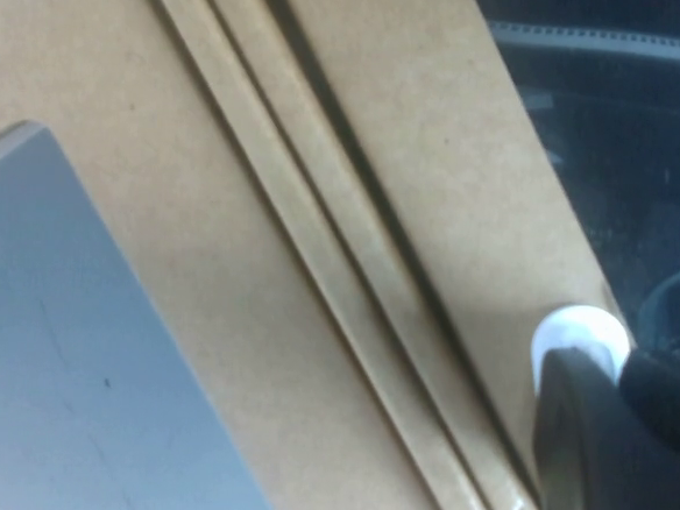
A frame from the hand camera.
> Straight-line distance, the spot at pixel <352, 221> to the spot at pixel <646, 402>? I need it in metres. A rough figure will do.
0.05 metres
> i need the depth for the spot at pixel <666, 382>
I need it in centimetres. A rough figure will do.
10 centimetres
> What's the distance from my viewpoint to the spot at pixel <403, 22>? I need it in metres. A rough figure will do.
0.11 metres
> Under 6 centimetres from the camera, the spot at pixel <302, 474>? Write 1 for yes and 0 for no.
0
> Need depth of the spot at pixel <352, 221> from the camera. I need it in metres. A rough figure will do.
0.11 metres
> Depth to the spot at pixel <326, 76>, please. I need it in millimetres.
108 millimetres
